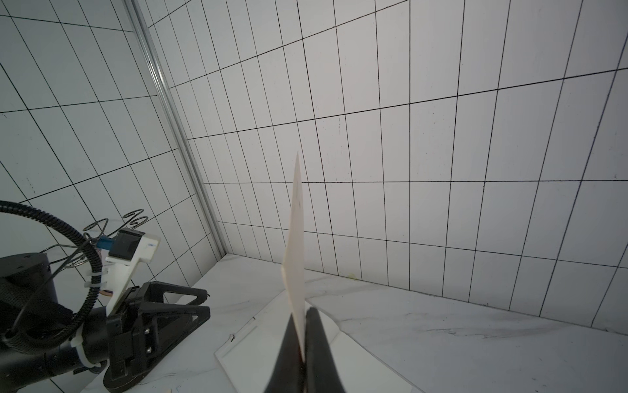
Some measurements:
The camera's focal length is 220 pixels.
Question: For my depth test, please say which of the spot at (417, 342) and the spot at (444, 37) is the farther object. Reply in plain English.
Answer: Probably the spot at (417, 342).

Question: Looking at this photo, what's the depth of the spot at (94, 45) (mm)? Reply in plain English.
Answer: It's roughly 609 millimeters from the lens.

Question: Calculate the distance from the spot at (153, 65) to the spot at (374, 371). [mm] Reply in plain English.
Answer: Around 1024 millimeters.

